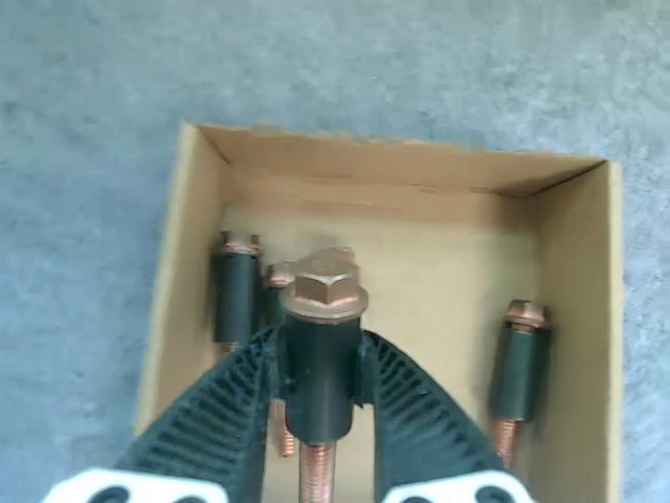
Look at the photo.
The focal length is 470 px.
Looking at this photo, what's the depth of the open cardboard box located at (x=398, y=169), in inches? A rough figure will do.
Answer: Looking through the camera, the open cardboard box located at (x=398, y=169) is about 7 inches away.
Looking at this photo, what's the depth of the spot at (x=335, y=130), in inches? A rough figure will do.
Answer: Looking through the camera, the spot at (x=335, y=130) is about 9 inches away.
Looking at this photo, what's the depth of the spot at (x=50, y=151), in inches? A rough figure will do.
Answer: Looking through the camera, the spot at (x=50, y=151) is about 8 inches away.
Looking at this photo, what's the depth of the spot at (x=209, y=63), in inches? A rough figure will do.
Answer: Looking through the camera, the spot at (x=209, y=63) is about 9 inches away.
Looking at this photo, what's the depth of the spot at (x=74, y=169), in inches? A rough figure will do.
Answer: Looking through the camera, the spot at (x=74, y=169) is about 8 inches away.
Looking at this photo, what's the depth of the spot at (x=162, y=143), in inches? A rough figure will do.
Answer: Looking through the camera, the spot at (x=162, y=143) is about 8 inches away.
